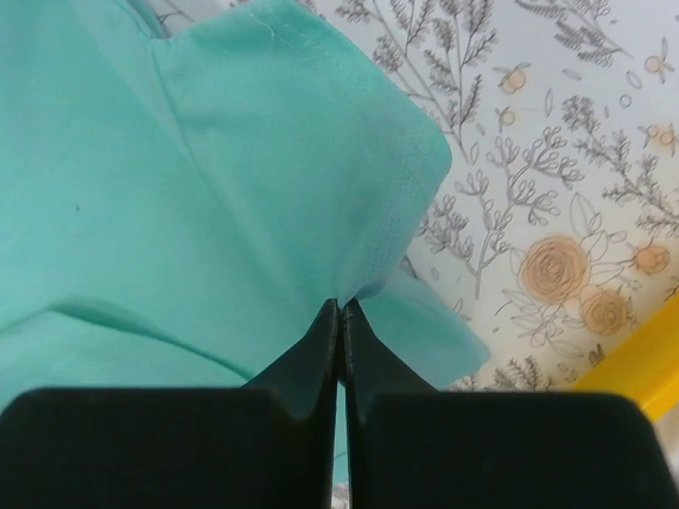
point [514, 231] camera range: 26.0 cm
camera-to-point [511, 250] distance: 26.2 cm
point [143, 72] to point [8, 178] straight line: 9.7 cm
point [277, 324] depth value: 26.1 cm
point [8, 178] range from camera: 25.5 cm
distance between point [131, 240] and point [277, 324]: 9.4 cm
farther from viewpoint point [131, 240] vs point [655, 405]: Point [131, 240]
